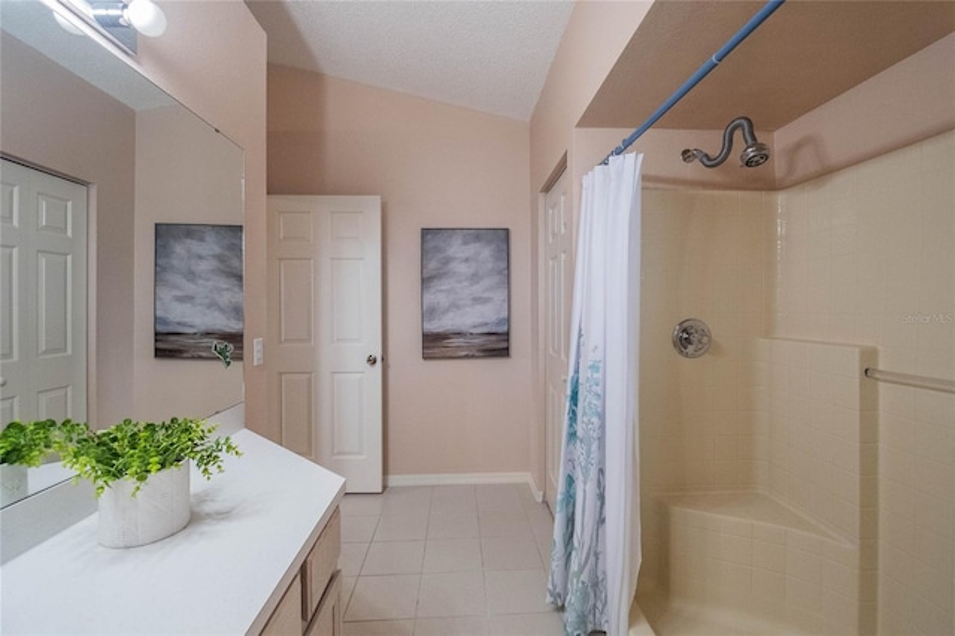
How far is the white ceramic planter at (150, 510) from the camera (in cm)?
73.4
